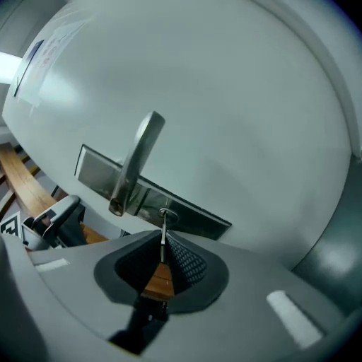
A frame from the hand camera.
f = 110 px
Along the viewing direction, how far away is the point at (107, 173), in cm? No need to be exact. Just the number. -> 16
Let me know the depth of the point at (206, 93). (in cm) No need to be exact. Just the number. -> 14
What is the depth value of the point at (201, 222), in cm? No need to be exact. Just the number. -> 19
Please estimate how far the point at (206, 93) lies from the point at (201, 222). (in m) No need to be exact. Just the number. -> 0.22
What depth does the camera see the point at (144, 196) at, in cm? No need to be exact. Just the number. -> 17
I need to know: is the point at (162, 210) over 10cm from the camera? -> yes
